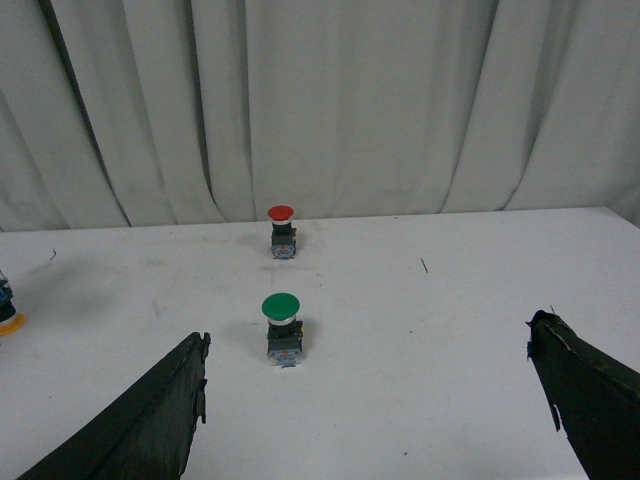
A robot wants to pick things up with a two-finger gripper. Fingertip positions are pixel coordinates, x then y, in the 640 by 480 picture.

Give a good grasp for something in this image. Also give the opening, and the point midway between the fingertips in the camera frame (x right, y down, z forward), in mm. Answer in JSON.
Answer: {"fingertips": [[254, 328], [310, 322]], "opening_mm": 61, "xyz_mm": [-42, 88, 435]}

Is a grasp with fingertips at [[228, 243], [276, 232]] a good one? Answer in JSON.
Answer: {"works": false, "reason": "finger_hits_object"}

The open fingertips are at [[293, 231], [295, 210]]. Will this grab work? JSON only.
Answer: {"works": false, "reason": "finger_hits_object"}

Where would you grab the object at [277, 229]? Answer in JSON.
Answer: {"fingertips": [[263, 229], [301, 228]]}

